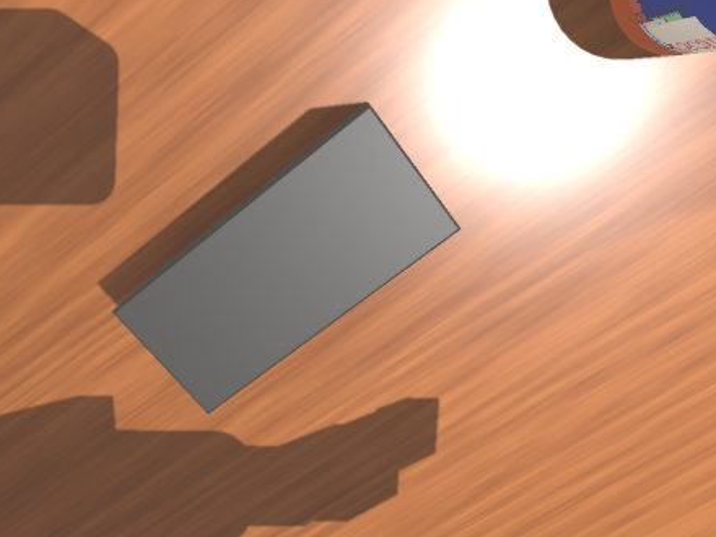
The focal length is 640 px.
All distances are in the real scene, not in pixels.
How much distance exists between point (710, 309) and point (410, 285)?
114mm

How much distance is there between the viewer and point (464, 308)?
0.244 metres

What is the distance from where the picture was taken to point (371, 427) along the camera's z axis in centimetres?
25.7

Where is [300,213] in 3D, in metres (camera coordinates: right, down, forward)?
(-0.016, -0.015, 0.179)

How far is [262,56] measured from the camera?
0.221 meters

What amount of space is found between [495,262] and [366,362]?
0.062m

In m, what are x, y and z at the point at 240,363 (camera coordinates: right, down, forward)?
(-0.035, 0.029, 0.191)

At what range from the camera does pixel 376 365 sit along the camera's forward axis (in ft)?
0.820

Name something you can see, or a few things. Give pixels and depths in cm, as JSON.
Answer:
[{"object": "box", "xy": [288, 261], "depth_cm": 18.3}]

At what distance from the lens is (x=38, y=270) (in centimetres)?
24.0

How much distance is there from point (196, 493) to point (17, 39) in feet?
0.600

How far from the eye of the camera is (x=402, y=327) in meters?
0.246

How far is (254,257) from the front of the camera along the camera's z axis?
182mm

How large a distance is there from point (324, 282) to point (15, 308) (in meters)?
0.135

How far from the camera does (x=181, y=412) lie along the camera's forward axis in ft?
0.838
